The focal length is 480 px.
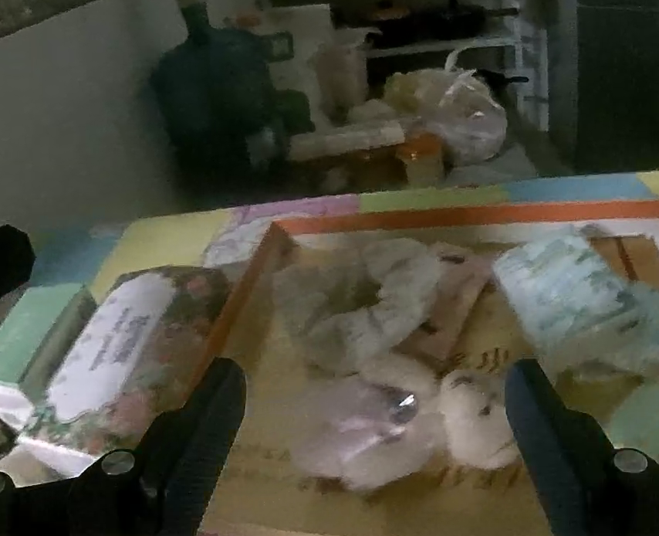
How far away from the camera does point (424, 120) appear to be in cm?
97.6

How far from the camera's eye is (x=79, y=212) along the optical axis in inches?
28.39

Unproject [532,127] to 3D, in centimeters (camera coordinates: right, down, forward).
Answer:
(94.9, -65.9, 203.1)

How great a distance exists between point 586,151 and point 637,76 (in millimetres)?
392

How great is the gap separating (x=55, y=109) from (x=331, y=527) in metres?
0.746

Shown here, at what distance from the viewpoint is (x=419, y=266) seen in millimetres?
263

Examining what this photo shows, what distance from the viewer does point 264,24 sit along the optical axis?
1.150m

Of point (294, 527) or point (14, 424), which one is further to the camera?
point (14, 424)

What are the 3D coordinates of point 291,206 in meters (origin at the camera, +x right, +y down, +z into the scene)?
(-0.036, -0.056, 0.437)

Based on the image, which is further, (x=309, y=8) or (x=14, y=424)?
(x=309, y=8)

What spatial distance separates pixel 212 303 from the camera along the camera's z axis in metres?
0.275

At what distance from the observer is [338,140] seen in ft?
3.152

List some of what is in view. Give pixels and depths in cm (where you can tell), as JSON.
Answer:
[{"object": "pale blue wrapped pack", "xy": [589, 308], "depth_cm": 19.5}, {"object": "white fluffy ring", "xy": [357, 308]}, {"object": "floral tissue pack", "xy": [126, 347], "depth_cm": 23.5}, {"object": "white plush bear", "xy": [478, 424], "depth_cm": 18.6}]

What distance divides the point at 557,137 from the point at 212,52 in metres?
1.618

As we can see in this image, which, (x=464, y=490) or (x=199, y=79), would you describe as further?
(x=199, y=79)

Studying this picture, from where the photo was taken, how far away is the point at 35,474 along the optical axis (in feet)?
0.692

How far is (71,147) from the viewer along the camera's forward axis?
70.2cm

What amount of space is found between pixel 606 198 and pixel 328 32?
1.052 m
